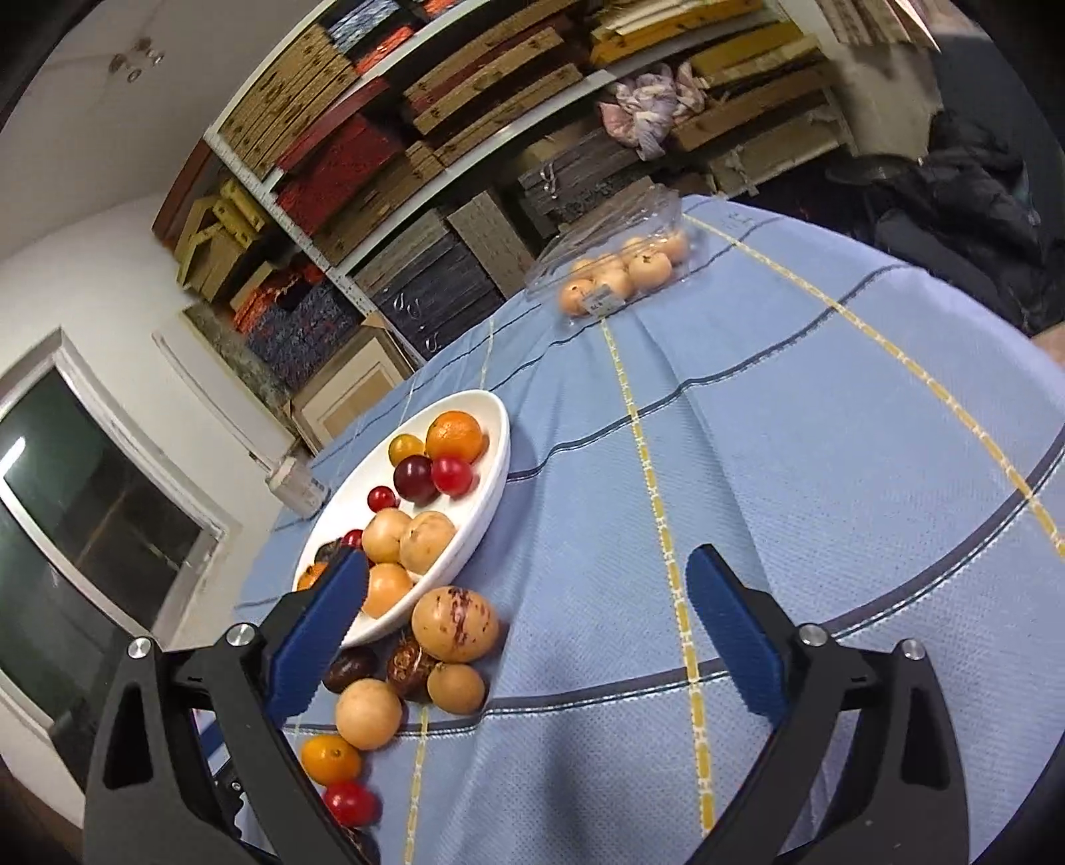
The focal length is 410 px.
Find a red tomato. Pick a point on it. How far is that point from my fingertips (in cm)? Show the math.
Where the fingertips would meet: pixel (529, 550), depth ≈ 12.9 cm
Red tomato: pixel (452, 476), depth ≈ 29.9 cm
Ahead = object depth - fingertip depth = 29.9 - 12.9 = 17.0 cm
Right of the fingertips ≈ -5.5 cm
Down from the fingertips ≈ -0.8 cm
Straight-line distance = √(ahead² + right² + down²) = √(17.0² + (-5.5)² + (-0.8)²) = 17.9 cm
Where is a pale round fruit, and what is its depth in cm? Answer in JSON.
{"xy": [367, 707], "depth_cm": 18.2}
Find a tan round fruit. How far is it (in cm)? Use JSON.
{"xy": [452, 623], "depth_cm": 17.9}
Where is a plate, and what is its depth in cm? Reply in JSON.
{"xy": [345, 512], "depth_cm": 40.4}
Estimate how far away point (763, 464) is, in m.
0.172
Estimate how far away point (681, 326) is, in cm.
29.4
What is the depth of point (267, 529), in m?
1.361
